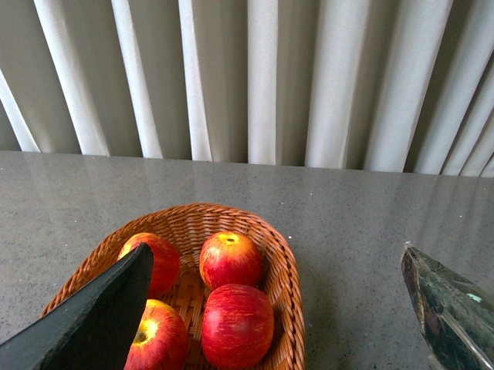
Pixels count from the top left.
Distance from the jaw tips to the apple at (239, 317) along the approach axis? (Unit: centimeters) Answer: 9.1 cm more.
Sideways adjustment for the basket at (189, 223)? (Unit: centimeters) Answer: From here, 8.9 cm to the left.
With 50 cm more along my pointing direction, would I still be short of the basket? (Y/N) Answer: N
Is it a move to the right to line the TCP up with the apple at (239, 317)? (Y/N) Answer: N
